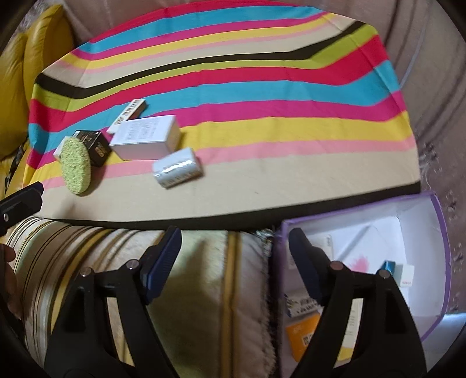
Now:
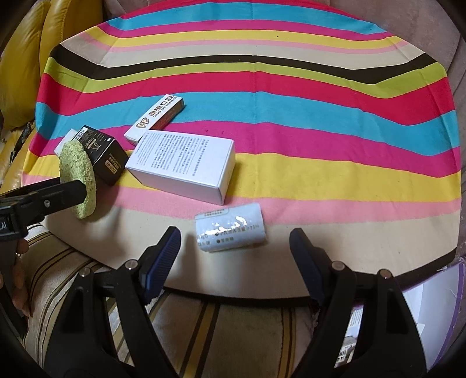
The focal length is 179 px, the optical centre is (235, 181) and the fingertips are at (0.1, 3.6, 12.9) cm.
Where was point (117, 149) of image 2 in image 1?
[103, 139]
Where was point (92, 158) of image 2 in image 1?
[86, 145]
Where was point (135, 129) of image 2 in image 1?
[114, 126]
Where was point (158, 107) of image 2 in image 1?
[129, 109]
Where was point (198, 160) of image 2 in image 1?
[153, 130]
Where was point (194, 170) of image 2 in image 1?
[151, 135]
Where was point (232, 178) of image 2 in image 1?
[180, 142]
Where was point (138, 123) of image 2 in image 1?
[115, 122]
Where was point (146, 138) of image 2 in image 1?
[121, 126]
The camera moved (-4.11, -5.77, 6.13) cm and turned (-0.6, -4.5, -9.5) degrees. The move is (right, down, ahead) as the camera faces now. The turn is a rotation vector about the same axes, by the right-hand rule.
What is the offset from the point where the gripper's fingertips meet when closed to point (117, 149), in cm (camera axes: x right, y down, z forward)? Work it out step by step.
Match in image 1: (103, 139)
Lens distortion: too large to triangulate
Depth ≈ 14.5 cm
Right of the camera ≈ -11.5 cm
Down from the camera ≈ -3.1 cm
Offset = (right, down, depth) − fingertips = (-11.5, -3.1, 14.5) − (0.1, 3.6, 12.9) = (-11.6, -6.7, 1.6) cm
Would closing now pinch that exact spot? no
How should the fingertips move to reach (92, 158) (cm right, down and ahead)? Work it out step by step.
Match in image 1: (86, 145)
Lens distortion: too large to triangulate
Depth ≈ 12.6 cm
Right of the camera ≈ -13.3 cm
Down from the camera ≈ -2.2 cm
Offset = (right, down, depth) − fingertips = (-13.3, -2.2, 12.6) − (0.1, 3.6, 12.9) = (-13.4, -5.8, -0.3) cm
Would closing now pinch that exact spot? no
